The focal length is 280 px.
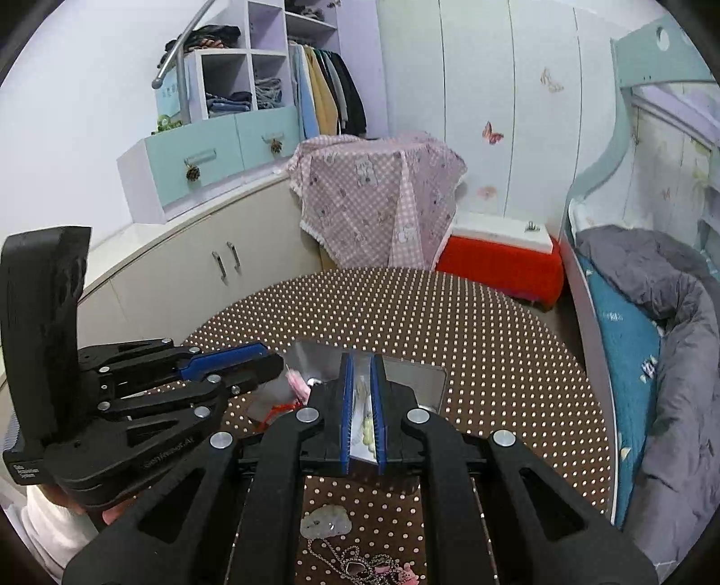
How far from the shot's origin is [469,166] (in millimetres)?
1370

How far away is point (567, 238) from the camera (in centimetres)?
115.8

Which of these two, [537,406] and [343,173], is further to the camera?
[343,173]

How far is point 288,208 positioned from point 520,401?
41.04 inches

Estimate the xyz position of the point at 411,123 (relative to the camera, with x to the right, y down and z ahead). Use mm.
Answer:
(303, -974, 1367)

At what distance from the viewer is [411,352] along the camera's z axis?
1.030 feet

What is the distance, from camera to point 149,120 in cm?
76.0

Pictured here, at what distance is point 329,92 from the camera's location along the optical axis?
1071mm

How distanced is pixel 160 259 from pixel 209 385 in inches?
28.05

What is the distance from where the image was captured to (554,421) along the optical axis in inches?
8.23

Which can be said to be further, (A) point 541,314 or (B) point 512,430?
(A) point 541,314

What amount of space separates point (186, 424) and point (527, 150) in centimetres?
166.7

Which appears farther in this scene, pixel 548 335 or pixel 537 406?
pixel 548 335

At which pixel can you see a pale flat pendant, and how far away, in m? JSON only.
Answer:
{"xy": [324, 524], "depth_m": 0.161}

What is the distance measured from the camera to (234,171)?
87.9 centimetres

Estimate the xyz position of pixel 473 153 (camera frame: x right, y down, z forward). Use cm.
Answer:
(63.9, -77.9, 131.6)

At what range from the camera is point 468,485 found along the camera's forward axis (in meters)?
0.048
